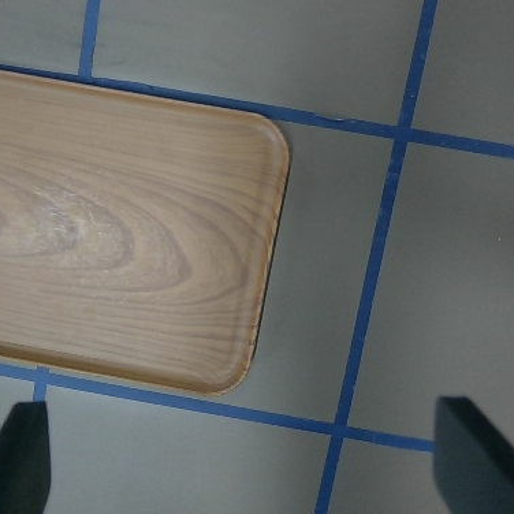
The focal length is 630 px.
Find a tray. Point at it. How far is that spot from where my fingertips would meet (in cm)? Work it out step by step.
Where the fingertips would meet: at (237, 415), depth ~ 16.0 cm
Tray: at (67, 226), depth ~ 49.4 cm
Ahead = object depth - fingertip depth = 49.4 - 16.0 = 33.4 cm
Right of the fingertips ~ -10.6 cm
Down from the fingertips ~ -2.8 cm
Straight-line distance = sqrt(ahead**2 + right**2 + down**2) = sqrt(33.4**2 + (-10.6)**2 + (-2.8)**2) = 35.2 cm
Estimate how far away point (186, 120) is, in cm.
47.9
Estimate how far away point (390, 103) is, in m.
0.472
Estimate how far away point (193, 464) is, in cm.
51.7
